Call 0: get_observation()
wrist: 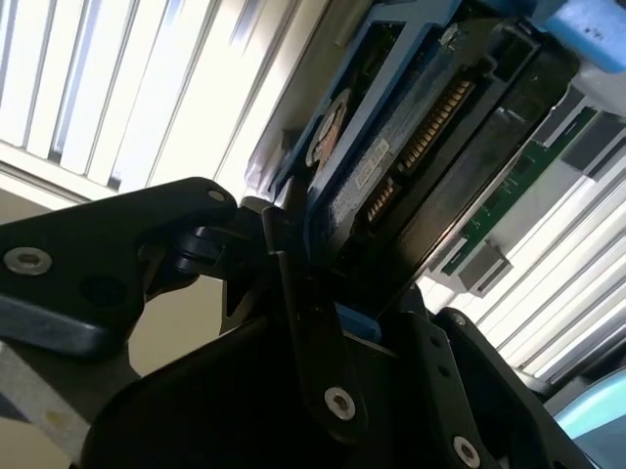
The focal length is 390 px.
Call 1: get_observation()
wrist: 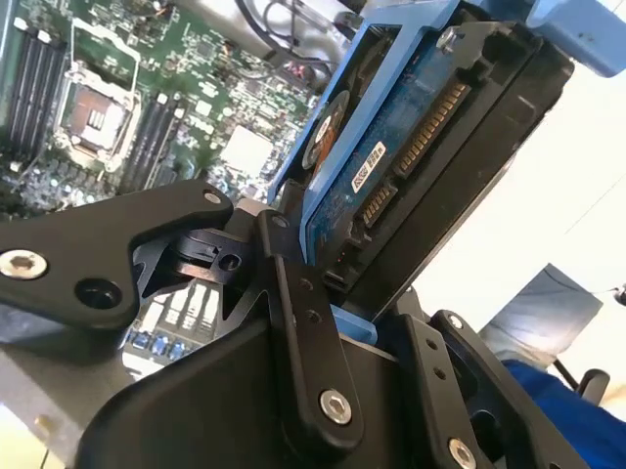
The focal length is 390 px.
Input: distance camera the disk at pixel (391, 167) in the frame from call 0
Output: 10.5 centimetres.
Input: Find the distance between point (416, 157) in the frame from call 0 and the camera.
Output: 10.1 centimetres.
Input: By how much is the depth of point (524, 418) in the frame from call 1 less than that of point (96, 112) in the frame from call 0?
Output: 16.1 centimetres.
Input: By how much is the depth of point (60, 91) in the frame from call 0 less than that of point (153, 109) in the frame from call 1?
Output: 17.2 centimetres.
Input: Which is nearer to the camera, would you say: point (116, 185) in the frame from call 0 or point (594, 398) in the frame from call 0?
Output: Point (116, 185) in the frame from call 0.
